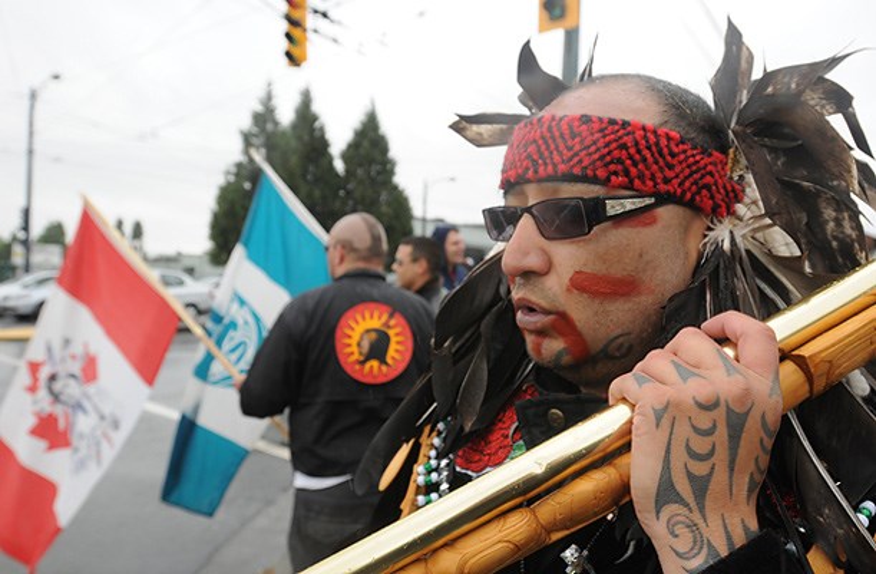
Question: Ignore everything else; how wide is the red and black beaded headband at [620, 160]? Use a full sentence.
Answer: The true width of the red and black beaded headband at [620, 160] is 2.0 in.

Question: What's the end-to-end length of the dark sunglasses at [567, 214]? Use a full sentence.
Answer: End to end, the dark sunglasses at [567, 214] spans about 5.6 in.

Question: Find which of the red and black beaded headband at [620, 160] and the flag with logo at [240, 333] lies farther from the camera. Use a full sentence.
Answer: Of the pair the red and black beaded headband at [620, 160] and the flag with logo at [240, 333], the one farther out is the flag with logo.

